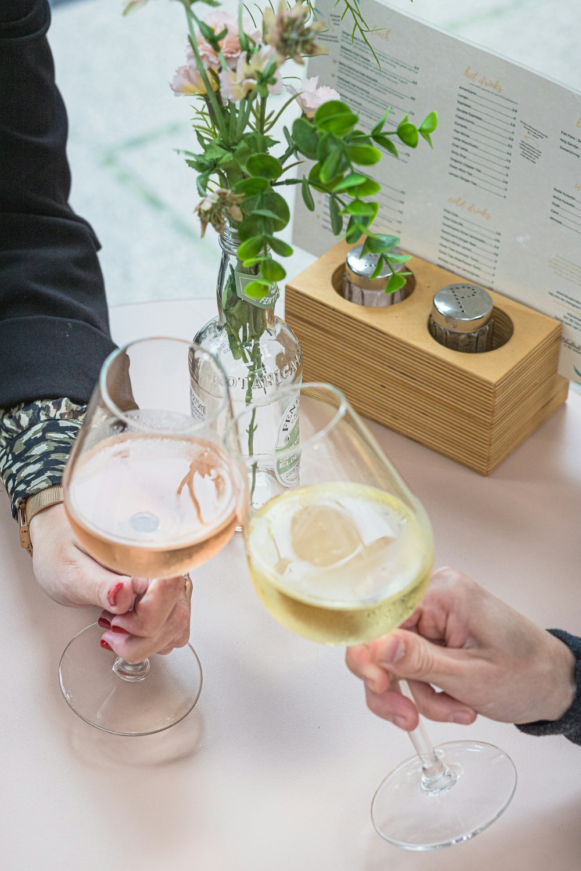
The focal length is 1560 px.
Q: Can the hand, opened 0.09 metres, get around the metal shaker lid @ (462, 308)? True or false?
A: true
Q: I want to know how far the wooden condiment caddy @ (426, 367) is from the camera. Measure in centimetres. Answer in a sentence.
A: From where the picture was taken, the wooden condiment caddy @ (426, 367) is about 94.0 centimetres away.
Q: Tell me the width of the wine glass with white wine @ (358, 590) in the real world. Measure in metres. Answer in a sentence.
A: Side to side, the width of the wine glass with white wine @ (358, 590) is about 0.073 metres.
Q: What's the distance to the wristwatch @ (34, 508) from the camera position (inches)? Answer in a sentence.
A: The z-distance from the camera to the wristwatch @ (34, 508) is 35.2 inches.
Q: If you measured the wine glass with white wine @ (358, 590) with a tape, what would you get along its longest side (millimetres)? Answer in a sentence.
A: The length of the wine glass with white wine @ (358, 590) is about 219 millimetres.
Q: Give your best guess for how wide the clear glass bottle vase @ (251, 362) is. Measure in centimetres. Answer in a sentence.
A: The span of the clear glass bottle vase @ (251, 362) from edge to edge is 6.0 centimetres.
